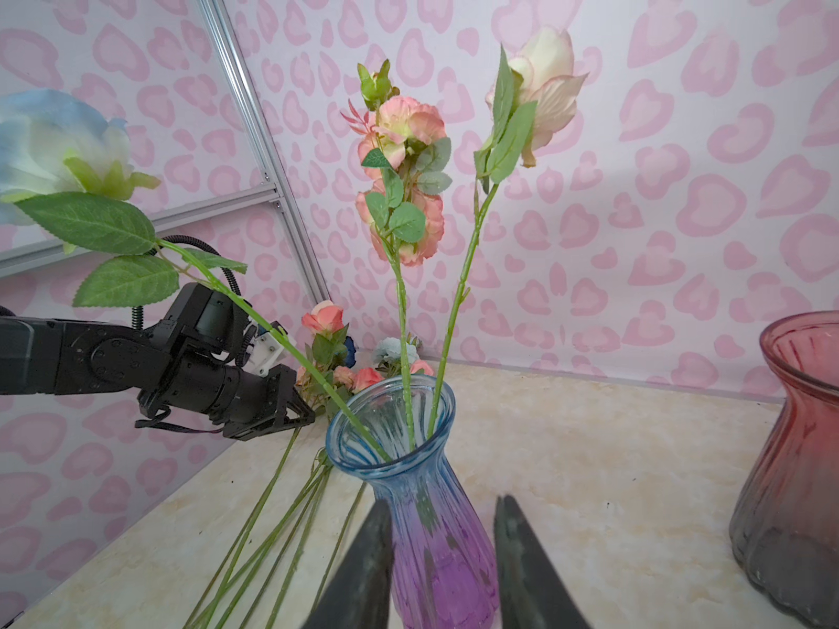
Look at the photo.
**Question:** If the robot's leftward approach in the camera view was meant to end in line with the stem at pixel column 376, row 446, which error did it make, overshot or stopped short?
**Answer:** stopped short

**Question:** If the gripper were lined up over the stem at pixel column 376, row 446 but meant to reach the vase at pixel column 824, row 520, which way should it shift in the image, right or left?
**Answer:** right

